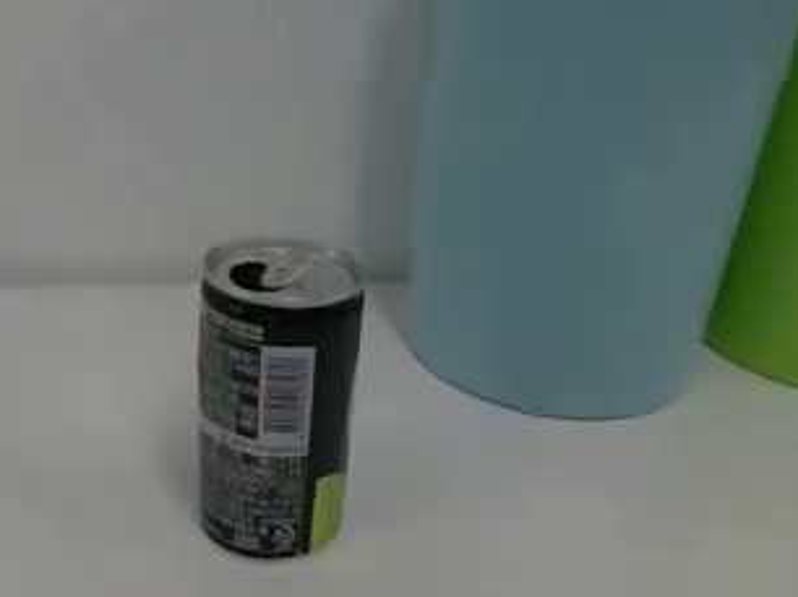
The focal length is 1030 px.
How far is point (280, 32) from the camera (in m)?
0.49
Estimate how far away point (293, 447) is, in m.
0.34
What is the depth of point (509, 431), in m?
0.47
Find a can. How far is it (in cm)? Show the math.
Pixel: (280, 397)
Edges: (269, 559), (284, 242)
Size in the image = √((284 - 269)² + (559 - 242)²) = 317 px
Physical size ≈ 11.1 cm
Depth = focal length · physical size / size in the image = 1030 · 11.1 / 317 = 36.1 cm
